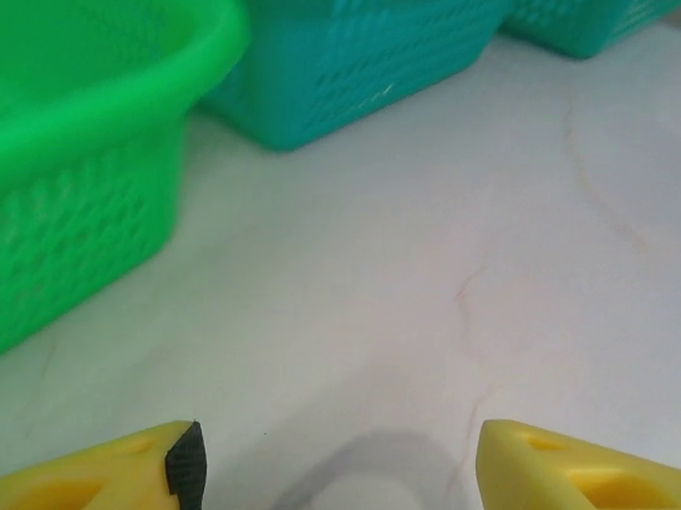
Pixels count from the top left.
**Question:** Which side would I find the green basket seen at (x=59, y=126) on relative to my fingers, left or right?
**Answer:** Should be left.

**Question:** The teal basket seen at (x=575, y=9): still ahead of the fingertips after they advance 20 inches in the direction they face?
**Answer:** no

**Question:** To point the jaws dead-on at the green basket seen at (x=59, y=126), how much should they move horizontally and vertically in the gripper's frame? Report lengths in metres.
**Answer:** Move the gripper 0.065 metres to the left and 0.052 metres up.

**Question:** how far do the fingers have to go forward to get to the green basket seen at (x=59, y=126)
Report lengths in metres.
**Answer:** Around 0.044 metres forward.

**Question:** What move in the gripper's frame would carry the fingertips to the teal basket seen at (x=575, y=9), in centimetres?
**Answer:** Measured from the fingertips in the tool frame, the teal basket seen at (x=575, y=9) lies 17.2 centimetres to the right, 8.6 centimetres up and 32.7 centimetres forward.

